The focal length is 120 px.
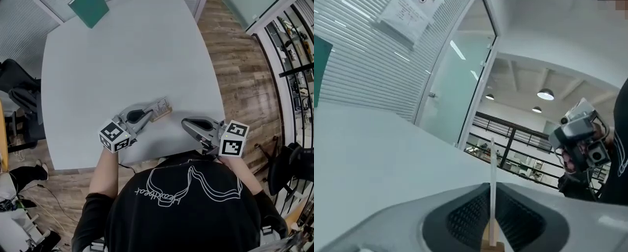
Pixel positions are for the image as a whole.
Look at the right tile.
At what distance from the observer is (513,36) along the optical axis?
1763 millimetres

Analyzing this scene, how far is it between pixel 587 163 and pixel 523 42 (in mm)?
2275

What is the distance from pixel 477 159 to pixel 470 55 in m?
1.914

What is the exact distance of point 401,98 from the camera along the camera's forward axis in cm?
85.0

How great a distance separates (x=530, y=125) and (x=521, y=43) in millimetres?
4283

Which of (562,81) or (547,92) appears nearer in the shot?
(547,92)

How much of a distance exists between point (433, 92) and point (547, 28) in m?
2.470

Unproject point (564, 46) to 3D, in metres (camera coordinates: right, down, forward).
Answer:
(1.538, -1.403, 1.389)

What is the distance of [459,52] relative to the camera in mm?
1891

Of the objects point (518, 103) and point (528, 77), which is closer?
point (528, 77)

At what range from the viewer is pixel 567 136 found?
0.146 metres

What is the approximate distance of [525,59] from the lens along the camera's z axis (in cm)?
171.1

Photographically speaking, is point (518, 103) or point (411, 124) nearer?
point (411, 124)

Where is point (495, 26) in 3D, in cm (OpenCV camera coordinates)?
(32.2, -159.5, 151.6)

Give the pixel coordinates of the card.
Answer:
[491,169]

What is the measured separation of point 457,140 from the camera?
192.1 cm

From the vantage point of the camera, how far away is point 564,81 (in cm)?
345.3

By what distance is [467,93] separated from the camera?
6.147ft
